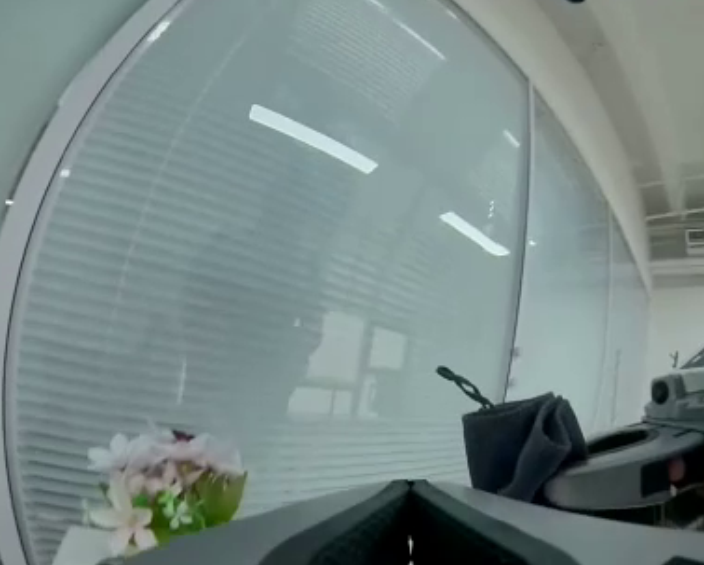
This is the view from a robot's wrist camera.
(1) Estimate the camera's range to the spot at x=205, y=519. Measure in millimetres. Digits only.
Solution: 251
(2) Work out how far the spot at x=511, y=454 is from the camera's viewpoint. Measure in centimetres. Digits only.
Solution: 12.0
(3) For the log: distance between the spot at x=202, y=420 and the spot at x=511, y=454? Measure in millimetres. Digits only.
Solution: 450
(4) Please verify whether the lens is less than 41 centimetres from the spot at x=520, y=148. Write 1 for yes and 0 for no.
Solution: 0
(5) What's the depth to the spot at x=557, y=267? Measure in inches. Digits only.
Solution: 37.4
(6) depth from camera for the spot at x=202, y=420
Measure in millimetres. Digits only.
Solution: 399
